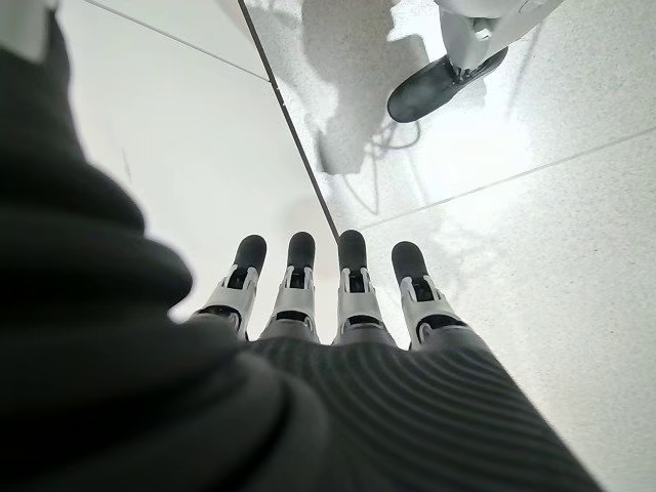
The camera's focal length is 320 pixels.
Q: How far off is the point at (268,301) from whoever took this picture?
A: The point at (268,301) lies at roughly 12.2 inches from the camera.
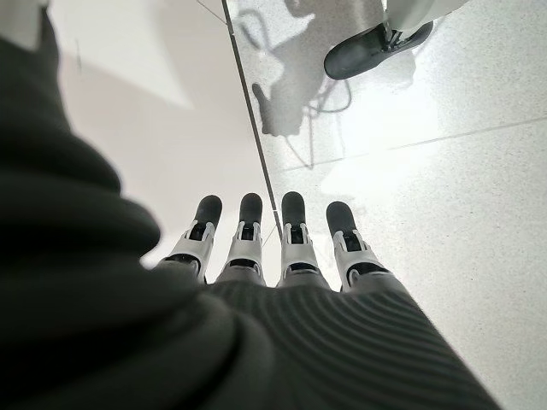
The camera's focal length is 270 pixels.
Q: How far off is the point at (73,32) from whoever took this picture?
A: The point at (73,32) lies at roughly 8.0 inches from the camera.
